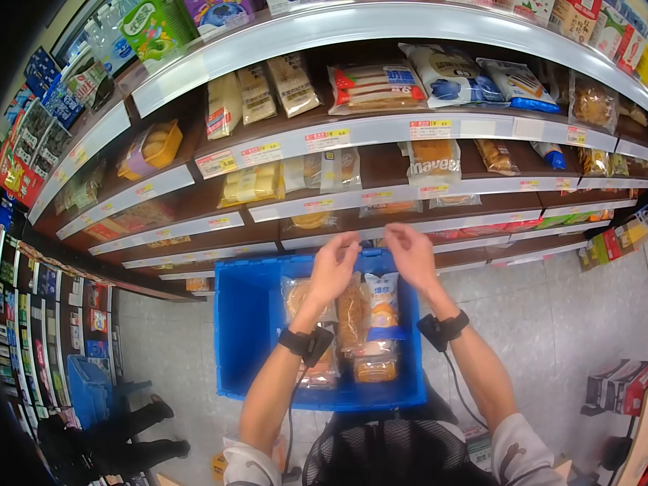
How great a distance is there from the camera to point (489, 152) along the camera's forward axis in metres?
0.435

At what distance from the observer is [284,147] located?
1.141ft

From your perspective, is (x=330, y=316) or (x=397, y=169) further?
(x=330, y=316)

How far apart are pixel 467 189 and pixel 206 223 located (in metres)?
0.630

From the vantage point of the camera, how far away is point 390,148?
0.517 meters

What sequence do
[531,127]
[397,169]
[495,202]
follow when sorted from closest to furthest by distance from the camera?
[531,127] < [397,169] < [495,202]

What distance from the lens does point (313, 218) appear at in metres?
0.736

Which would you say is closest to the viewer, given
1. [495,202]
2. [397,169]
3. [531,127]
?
[531,127]

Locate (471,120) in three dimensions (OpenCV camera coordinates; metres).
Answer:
(0.216, -0.187, 0.293)

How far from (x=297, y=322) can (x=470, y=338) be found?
0.881 feet

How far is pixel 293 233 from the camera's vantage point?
755 mm

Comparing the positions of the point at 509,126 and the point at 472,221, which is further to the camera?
the point at 472,221

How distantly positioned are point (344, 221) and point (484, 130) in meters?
0.475

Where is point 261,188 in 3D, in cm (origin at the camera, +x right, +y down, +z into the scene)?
(-13.5, -11.6, 51.3)

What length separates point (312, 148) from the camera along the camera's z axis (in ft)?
1.146

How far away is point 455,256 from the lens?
4.294ft

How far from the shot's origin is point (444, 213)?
68.0 cm

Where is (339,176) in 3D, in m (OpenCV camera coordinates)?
(0.029, -0.131, 0.481)

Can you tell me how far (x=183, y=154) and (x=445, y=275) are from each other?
139.7 cm

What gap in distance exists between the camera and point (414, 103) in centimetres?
29.4

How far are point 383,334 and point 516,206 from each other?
0.623 meters

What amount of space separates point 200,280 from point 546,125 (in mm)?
1622
